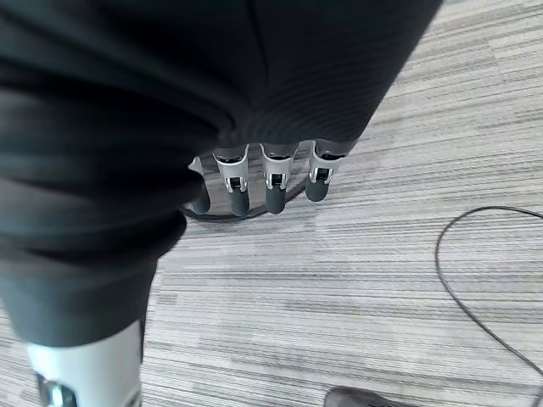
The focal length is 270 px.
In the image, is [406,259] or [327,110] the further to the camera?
[406,259]

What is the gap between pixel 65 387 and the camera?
0.057m

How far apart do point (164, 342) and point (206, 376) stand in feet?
0.524

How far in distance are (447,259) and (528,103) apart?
344 millimetres

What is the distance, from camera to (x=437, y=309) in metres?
0.502

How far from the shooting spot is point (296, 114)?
0.084 m

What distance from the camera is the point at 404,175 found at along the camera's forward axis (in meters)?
0.576

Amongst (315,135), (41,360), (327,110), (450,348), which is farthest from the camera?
(450,348)

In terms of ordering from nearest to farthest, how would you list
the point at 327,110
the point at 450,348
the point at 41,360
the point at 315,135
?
the point at 41,360 → the point at 327,110 → the point at 315,135 → the point at 450,348

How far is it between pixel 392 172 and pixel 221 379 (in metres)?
0.607

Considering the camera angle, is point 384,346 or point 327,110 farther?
point 384,346

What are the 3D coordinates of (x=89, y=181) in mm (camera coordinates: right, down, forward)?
(-27, -6, 43)

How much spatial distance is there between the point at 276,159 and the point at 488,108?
0.634 meters

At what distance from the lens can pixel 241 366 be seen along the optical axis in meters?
0.611

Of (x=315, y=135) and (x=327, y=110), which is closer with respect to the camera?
(x=327, y=110)

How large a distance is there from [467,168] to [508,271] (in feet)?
0.673

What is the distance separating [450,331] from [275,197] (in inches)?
18.75

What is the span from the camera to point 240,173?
167mm

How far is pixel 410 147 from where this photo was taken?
22.99 inches

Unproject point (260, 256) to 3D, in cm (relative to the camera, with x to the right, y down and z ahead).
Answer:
(0.3, 10.0, 66.8)

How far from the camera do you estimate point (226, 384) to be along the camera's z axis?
0.615 m

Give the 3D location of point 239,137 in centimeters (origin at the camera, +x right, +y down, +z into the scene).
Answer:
(-0.6, -2.4, 8.0)

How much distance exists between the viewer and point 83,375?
5.8 centimetres
